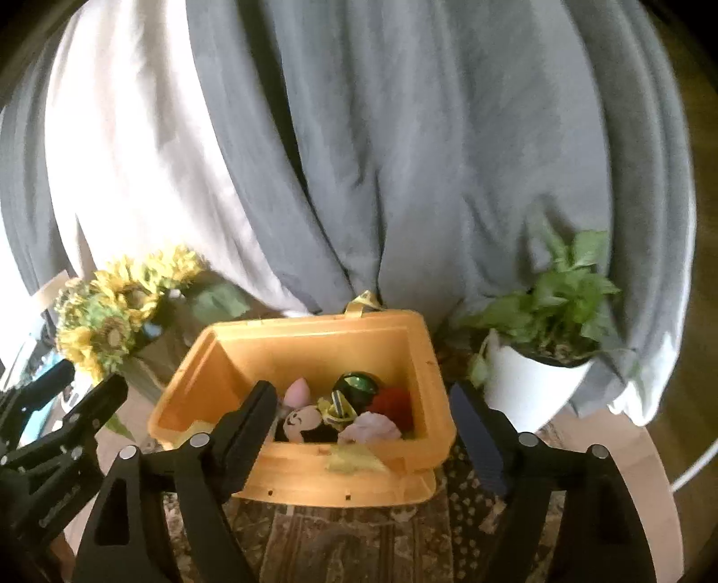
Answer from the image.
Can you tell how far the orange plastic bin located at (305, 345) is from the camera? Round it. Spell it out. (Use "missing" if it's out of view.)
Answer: Thirty-five centimetres
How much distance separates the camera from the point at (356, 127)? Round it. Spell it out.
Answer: Twenty-nine centimetres
